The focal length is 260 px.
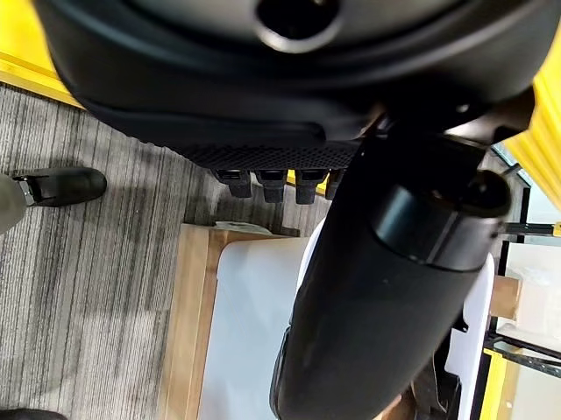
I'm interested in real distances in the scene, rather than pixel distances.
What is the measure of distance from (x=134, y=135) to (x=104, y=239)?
1.983 ft

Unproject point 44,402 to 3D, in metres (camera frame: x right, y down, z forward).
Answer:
(-0.497, 0.361, 0.517)

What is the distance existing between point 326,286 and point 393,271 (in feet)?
0.066

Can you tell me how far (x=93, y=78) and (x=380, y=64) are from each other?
0.163ft

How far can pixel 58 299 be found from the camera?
0.516m

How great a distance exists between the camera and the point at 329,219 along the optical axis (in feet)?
0.248

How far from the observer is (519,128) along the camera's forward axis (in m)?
0.060

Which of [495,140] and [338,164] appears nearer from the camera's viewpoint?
[495,140]

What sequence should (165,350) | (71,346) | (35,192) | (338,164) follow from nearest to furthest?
(338,164), (35,192), (71,346), (165,350)

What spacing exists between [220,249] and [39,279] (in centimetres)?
34.5

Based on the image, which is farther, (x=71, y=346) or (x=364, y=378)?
(x=71, y=346)

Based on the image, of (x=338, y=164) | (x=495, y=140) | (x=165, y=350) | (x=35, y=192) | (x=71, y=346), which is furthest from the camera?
(x=165, y=350)

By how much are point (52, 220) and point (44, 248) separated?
56 mm

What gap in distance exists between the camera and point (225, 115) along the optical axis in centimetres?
5.4

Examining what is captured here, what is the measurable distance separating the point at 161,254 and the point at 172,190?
15.0 cm

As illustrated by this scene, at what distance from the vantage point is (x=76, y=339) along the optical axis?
21.21 inches

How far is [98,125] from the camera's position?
0.526 m

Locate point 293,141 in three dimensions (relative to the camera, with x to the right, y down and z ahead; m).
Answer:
(0.000, -0.019, 0.065)

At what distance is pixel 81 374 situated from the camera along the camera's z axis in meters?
0.547

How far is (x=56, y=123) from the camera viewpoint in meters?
0.490

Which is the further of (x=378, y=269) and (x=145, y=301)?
(x=145, y=301)

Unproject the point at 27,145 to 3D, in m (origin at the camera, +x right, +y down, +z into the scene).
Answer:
(-0.475, -0.136, 0.469)

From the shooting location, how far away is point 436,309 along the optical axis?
0.066 metres
